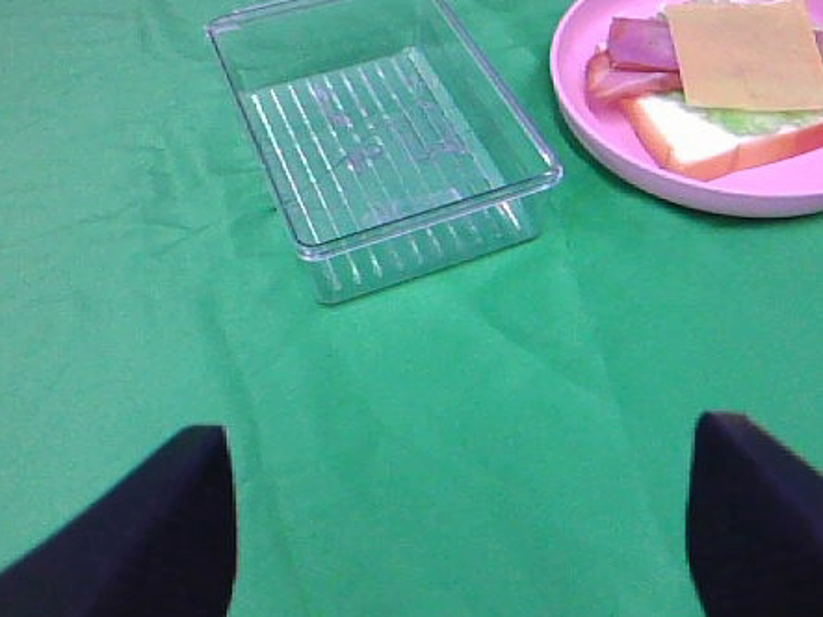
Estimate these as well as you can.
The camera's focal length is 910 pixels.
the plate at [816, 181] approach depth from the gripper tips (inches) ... 14.5
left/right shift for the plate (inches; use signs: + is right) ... 7.9
